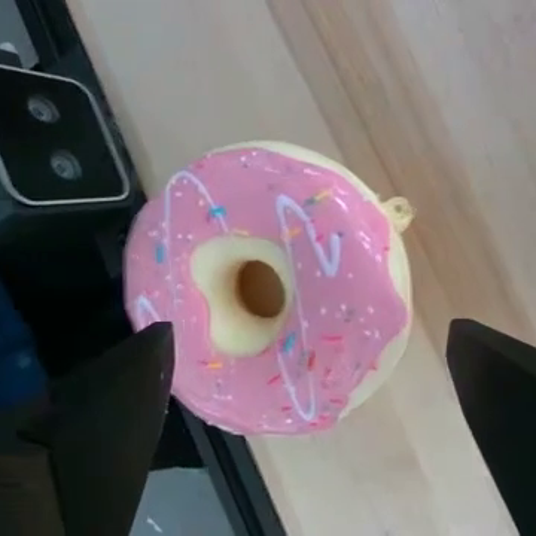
Prompt: Relative to the gripper's current aim, how far over and up or down is the pink-frosted donut seen at (268, 283), in inches?
Response: 0.5 inches left, then 0.1 inches up

